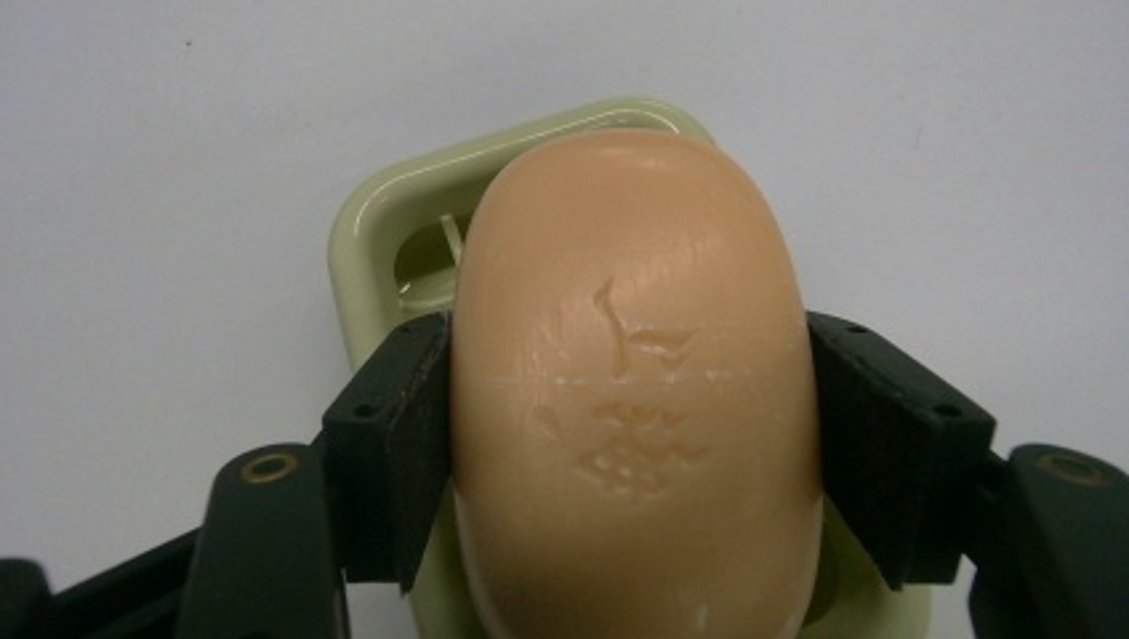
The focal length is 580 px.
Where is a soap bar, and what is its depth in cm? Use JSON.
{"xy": [637, 432], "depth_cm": 7.2}
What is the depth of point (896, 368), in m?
0.076
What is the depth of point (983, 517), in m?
0.065
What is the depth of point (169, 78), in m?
0.167
